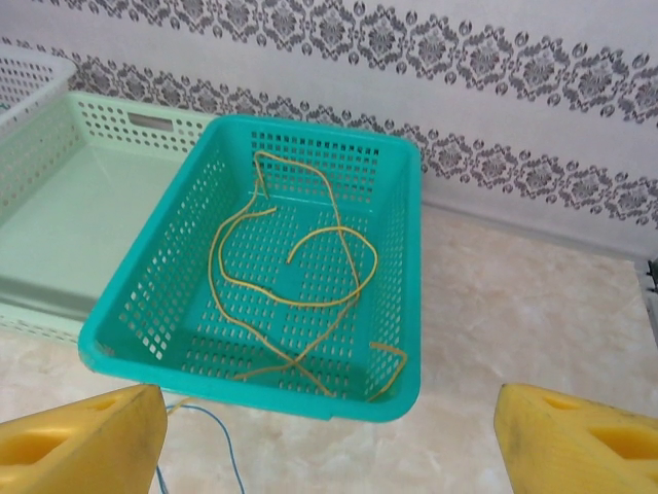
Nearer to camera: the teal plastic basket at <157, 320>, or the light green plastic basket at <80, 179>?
the teal plastic basket
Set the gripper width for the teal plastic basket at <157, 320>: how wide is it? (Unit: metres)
0.261 metres
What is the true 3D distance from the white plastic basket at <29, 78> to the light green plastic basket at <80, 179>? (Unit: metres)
0.192 metres
